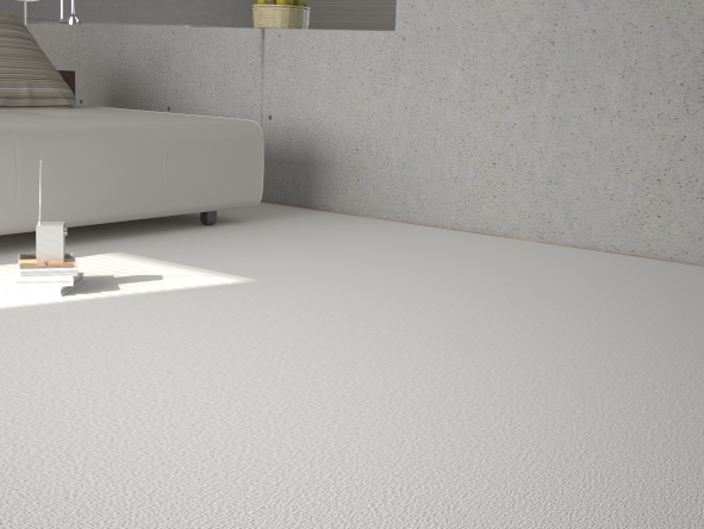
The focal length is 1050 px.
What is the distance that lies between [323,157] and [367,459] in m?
3.89

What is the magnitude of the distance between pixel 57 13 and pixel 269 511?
25.9 feet

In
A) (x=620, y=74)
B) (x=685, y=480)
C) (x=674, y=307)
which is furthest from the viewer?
(x=620, y=74)

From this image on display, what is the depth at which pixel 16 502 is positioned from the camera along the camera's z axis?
1.96m

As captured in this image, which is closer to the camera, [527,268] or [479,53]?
[527,268]

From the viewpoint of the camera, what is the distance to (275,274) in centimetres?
413

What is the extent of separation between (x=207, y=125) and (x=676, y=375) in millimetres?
2898

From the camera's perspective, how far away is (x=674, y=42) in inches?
183

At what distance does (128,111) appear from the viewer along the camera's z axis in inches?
229

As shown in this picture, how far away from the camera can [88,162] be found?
179 inches

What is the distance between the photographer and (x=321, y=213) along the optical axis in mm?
5878

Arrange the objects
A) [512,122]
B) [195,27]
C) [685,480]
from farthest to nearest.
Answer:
1. [195,27]
2. [512,122]
3. [685,480]

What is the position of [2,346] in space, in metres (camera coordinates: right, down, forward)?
(-0.97, 0.23, 3.00)

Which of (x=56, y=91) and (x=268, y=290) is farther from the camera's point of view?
(x=56, y=91)

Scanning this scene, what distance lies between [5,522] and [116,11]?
27.0 ft

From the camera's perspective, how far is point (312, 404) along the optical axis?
257 cm

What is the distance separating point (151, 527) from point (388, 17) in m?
9.14

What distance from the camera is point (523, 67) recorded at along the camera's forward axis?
16.8 ft

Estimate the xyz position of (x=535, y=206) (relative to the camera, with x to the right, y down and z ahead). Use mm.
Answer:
(911, -287, 5179)

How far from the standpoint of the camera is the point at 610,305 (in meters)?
3.79

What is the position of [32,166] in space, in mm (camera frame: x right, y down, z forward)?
(-1290, -399, 4334)

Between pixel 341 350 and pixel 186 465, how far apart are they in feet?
3.15

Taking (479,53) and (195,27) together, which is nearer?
(479,53)
